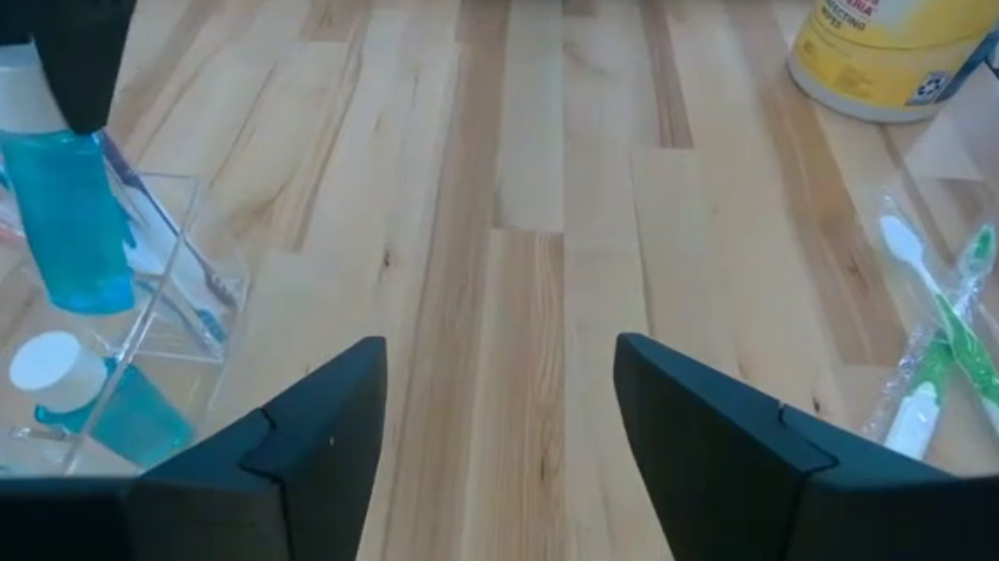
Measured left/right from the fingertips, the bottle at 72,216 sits 135 mm left.
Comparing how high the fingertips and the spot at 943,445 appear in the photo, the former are higher.
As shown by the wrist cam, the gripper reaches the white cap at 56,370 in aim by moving down.
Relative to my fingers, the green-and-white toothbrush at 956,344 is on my right.
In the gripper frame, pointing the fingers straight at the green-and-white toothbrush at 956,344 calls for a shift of 237 mm right and 83 mm down.
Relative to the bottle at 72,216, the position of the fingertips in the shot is lower.
